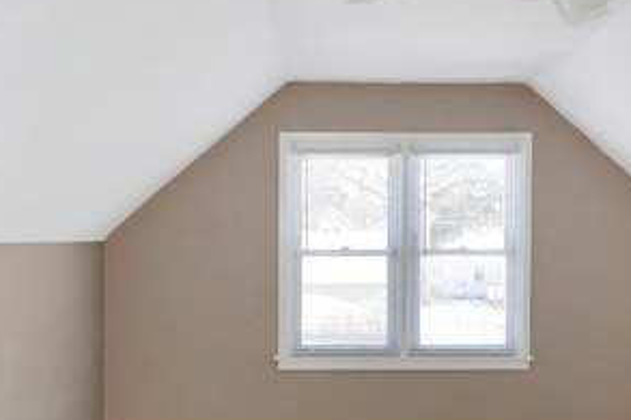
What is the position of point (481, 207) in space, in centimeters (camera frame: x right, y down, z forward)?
(116, -1, 495)

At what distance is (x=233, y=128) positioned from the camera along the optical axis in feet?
16.0

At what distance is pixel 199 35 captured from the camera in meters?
3.12

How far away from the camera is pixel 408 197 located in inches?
193

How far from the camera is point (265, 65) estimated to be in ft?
13.8

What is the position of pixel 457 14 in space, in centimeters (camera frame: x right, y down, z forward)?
(68, -92, 343)

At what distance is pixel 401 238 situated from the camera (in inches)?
193

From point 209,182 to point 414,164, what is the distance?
141cm

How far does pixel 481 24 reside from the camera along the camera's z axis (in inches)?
141

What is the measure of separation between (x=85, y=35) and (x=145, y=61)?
1.70 ft

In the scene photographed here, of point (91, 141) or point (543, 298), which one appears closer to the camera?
point (91, 141)

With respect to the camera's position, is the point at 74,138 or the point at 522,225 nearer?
the point at 74,138

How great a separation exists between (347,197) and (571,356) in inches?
74.1

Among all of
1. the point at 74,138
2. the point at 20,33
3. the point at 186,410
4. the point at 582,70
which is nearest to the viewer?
the point at 20,33

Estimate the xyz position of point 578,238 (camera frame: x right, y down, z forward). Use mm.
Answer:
(1798, 198, 4816)

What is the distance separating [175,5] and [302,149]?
7.42ft

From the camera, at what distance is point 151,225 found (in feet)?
16.0

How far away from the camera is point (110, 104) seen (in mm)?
3040

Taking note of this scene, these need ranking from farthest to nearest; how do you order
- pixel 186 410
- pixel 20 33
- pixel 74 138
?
1. pixel 186 410
2. pixel 74 138
3. pixel 20 33

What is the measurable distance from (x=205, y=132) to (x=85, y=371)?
1.68 m

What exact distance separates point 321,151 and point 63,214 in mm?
1877

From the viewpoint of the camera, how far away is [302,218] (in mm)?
4959
